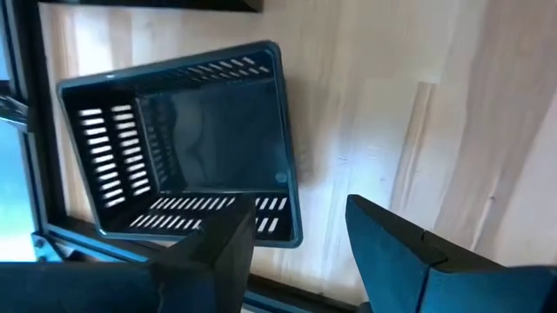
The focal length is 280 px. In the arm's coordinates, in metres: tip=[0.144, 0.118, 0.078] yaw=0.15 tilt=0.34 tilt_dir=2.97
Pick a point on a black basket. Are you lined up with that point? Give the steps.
Black basket: at (178, 121)
Spot straight below the gripper: (338, 155)
Offset right in the image ≈ -0.126 m
Offset up in the image ≈ 0.020 m
Image right, in the arm's axes = (cos(yaw), sin(yaw)) = (cos(0.15), sin(0.15)) = (0.989, 0.149)
Image up, in the arm's axes = (-sin(yaw), cos(yaw)) = (-0.149, 0.989)
Move = offset right × image right + offset up × image up = -0.126 × (0.989, 0.149) + 0.020 × (-0.149, 0.989) = (-0.128, 0.001) m
Target = tip + move = (0.144, 0.118) + (-0.128, 0.001) = (0.016, 0.119) m
Distance to move = √((-0.128)² + 0.001²) = 0.128 m
Lined up (within 0.02 m)? 0.128 ≥ 0.02, so no
